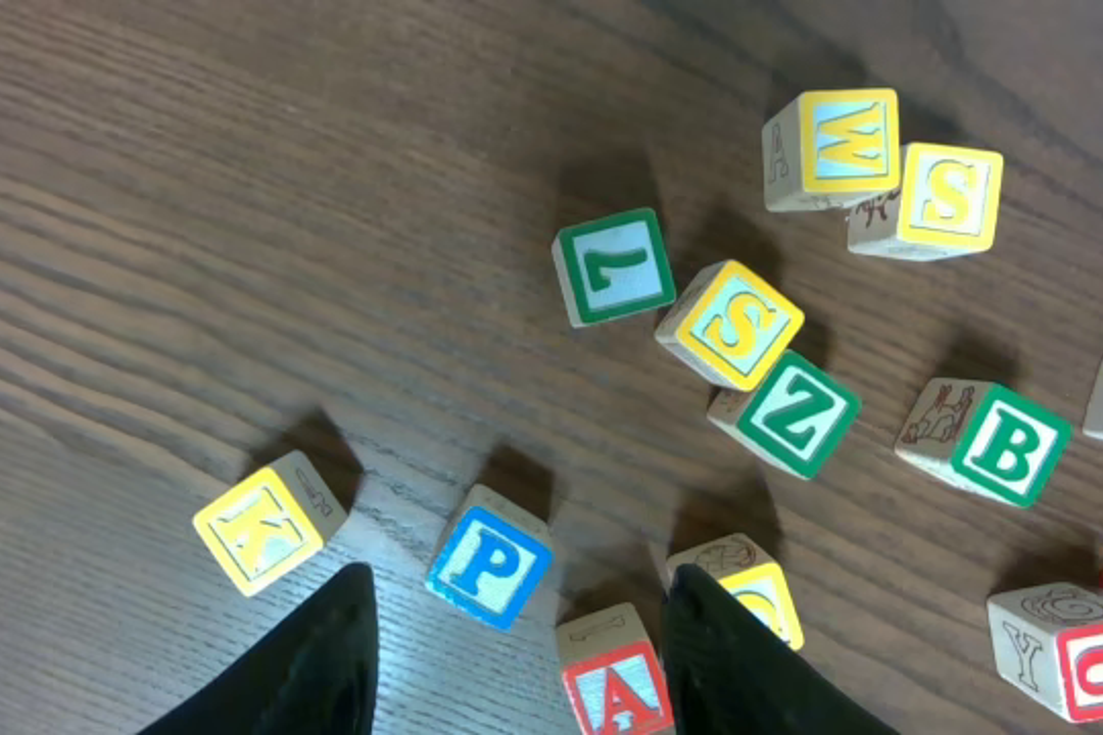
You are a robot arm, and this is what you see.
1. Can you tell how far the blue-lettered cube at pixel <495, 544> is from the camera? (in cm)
20.0 centimetres
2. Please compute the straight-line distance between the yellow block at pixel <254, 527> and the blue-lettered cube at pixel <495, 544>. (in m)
0.073 metres
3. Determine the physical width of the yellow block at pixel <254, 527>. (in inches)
1.1 inches
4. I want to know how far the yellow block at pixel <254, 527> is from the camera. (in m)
0.199 metres
